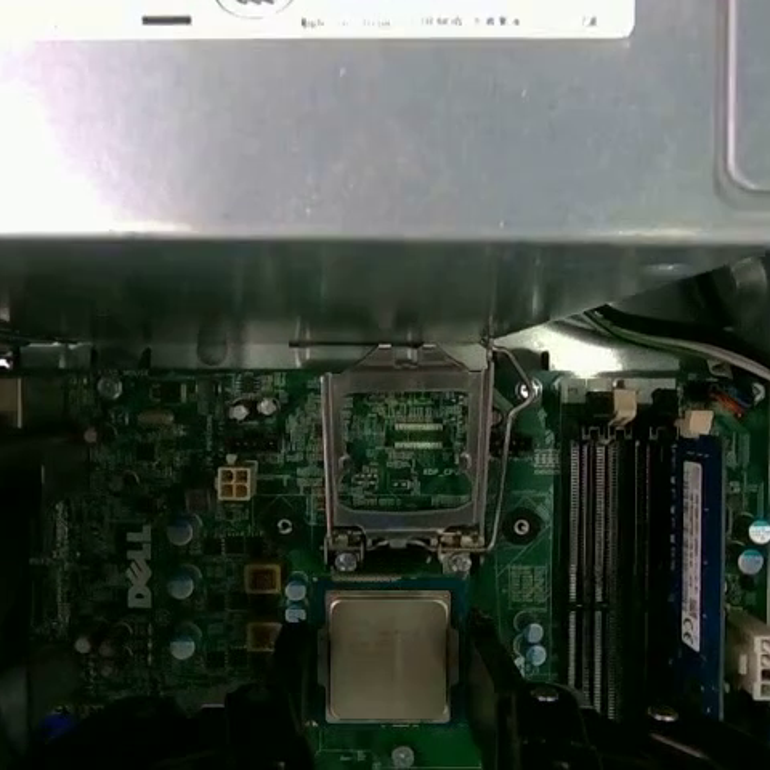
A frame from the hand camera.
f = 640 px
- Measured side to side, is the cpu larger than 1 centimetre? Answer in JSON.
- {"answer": true}
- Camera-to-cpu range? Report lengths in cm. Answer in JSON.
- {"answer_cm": 15.1}
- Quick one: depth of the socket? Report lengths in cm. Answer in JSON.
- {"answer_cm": 20.3}
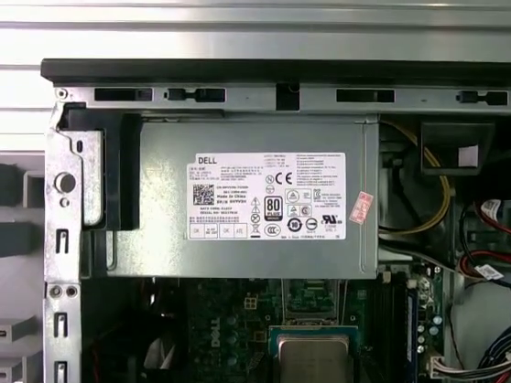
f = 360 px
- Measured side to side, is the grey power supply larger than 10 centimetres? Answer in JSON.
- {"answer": false}
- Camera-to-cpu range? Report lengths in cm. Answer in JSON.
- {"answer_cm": 15.1}
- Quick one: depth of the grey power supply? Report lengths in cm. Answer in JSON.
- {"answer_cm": 17.7}
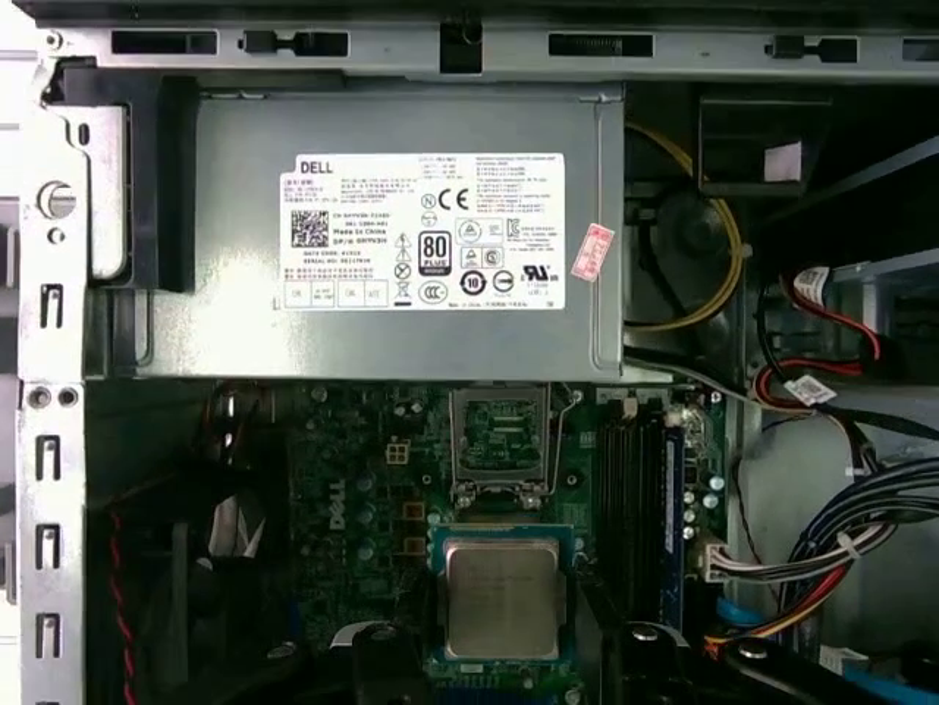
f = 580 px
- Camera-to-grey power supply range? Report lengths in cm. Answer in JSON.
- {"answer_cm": 15.8}
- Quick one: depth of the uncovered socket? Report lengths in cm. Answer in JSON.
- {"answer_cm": 30.1}
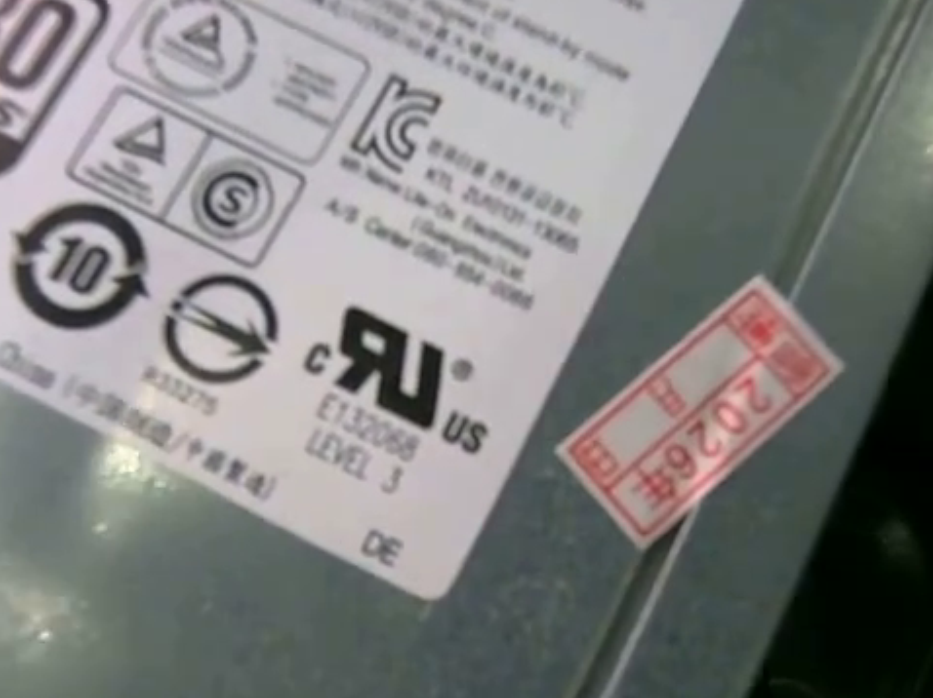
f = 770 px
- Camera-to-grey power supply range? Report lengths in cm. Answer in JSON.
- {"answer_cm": 3.8}
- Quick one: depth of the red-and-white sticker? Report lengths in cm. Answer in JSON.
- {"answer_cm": 4.1}
